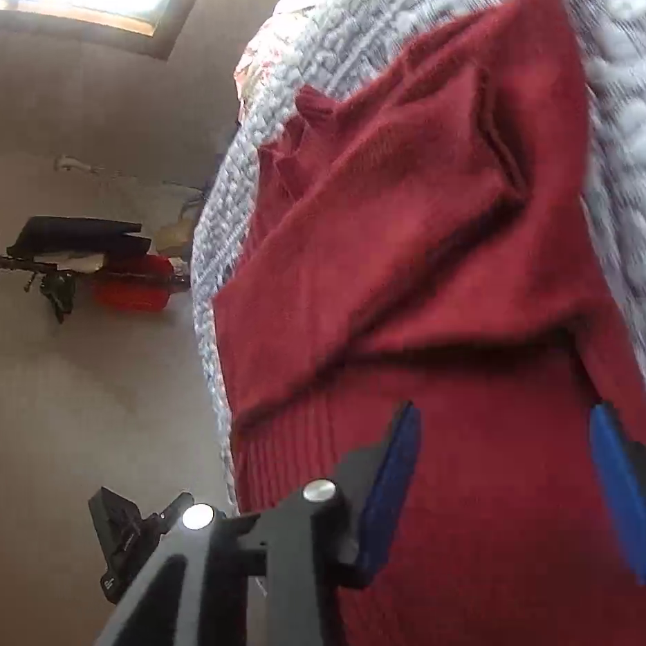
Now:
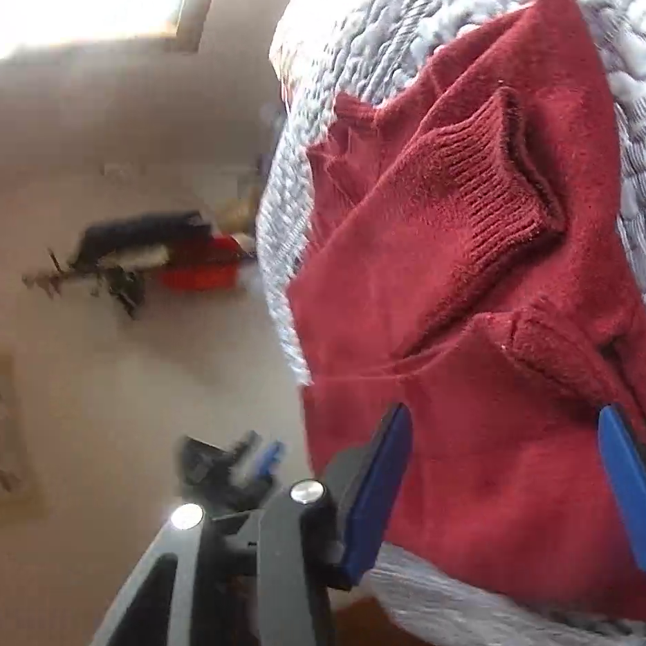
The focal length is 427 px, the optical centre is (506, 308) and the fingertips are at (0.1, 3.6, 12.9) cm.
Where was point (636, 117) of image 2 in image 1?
[608, 97]
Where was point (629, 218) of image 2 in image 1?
[593, 196]
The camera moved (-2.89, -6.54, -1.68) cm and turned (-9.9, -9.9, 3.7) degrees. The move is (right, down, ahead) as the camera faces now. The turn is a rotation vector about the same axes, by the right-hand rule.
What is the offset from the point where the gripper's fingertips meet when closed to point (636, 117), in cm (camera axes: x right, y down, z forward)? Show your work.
Match in image 1: (608, 97)
Lens distortion: too large to triangulate
Estimated depth ≈ 18.1 cm
Right of the camera ≈ 6.2 cm
Down from the camera ≈ -9.1 cm
Offset = (right, down, depth) − fingertips = (6.2, -9.1, 18.1) − (0.1, 3.6, 12.9) = (6.1, -12.7, 5.2) cm
Between the fingers? no
